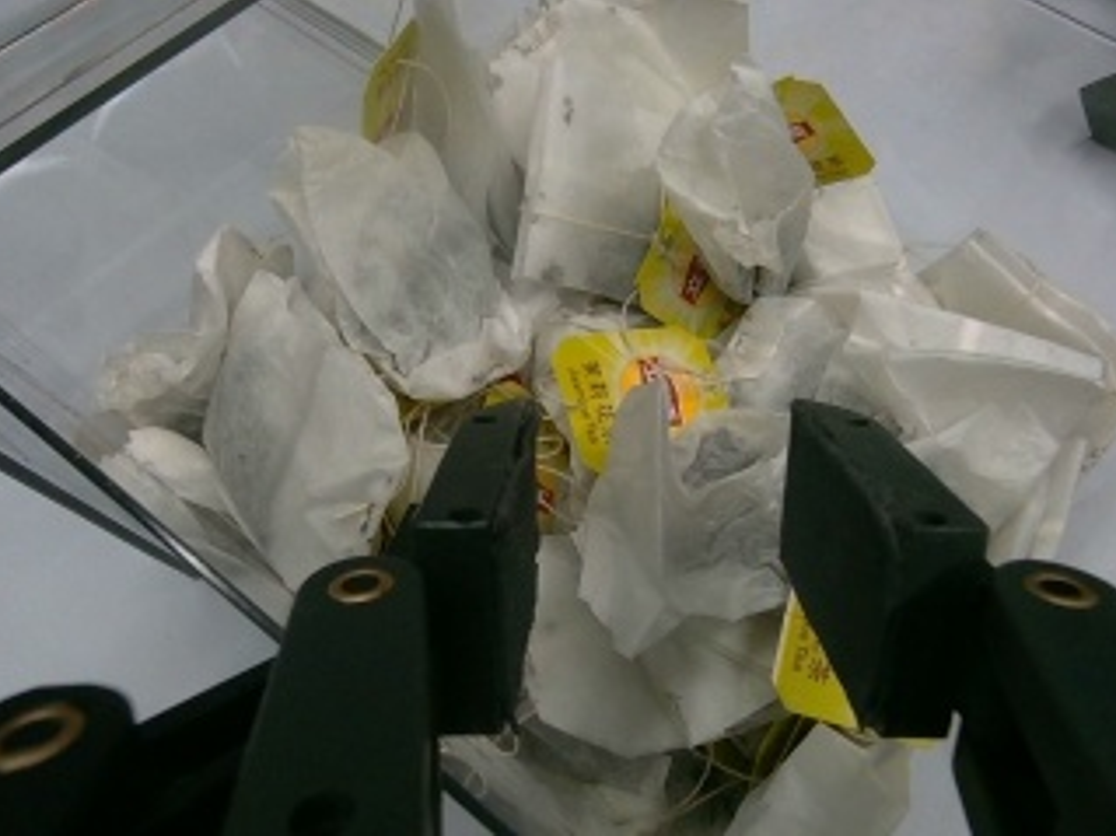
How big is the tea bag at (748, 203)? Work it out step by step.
Actual size ≈ 3.7 cm
Edge pixels: (696, 95), (786, 281)
Size in pixels = √((786 − 696)² + (281 − 95)²) = 207 px
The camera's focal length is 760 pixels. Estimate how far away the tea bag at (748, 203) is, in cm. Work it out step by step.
Depth = focal length × actual size ÷ size in pixels = 760 × 3.7 ÷ 207 = 13.6 cm
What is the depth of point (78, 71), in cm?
24.1
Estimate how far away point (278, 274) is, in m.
0.145
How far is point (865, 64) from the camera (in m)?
0.264
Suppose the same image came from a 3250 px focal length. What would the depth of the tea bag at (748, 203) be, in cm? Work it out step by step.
Depth = focal length × actual size ÷ size in pixels = 3250 × 3.7 ÷ 207 = 58.1 cm
